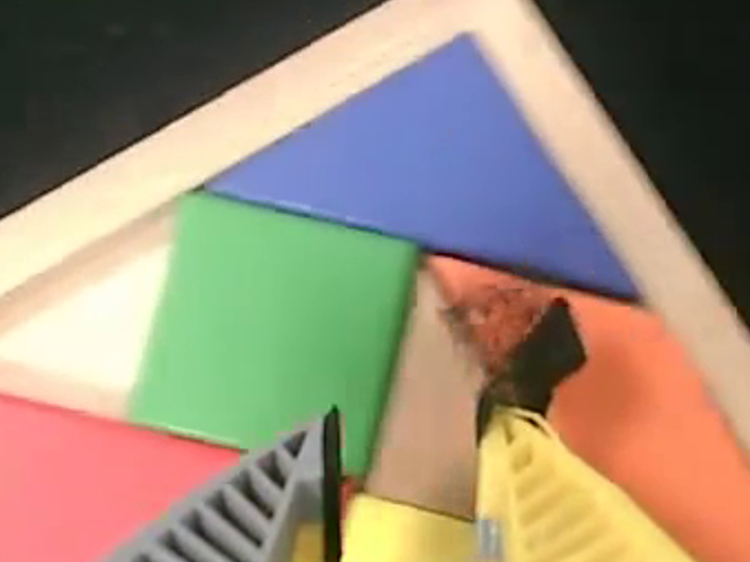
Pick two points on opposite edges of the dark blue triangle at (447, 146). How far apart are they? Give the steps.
True size: about 3.4 cm
Edges: (421, 247), (476, 41)
Size in pixels = sqrt((476 - 421)^2 + (247 - 41)^2) = 213 px
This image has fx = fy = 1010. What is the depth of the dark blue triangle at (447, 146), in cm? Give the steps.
Depth = focal length * true size / size in pixels = 1010 * 3.4 / 213 = 16.1 cm
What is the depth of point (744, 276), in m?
0.157
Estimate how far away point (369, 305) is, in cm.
14.9
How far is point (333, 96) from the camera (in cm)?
15.7
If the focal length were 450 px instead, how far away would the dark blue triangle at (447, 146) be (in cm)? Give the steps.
Depth = focal length * true size / size in pixels = 450 * 3.4 / 213 = 7.2 cm
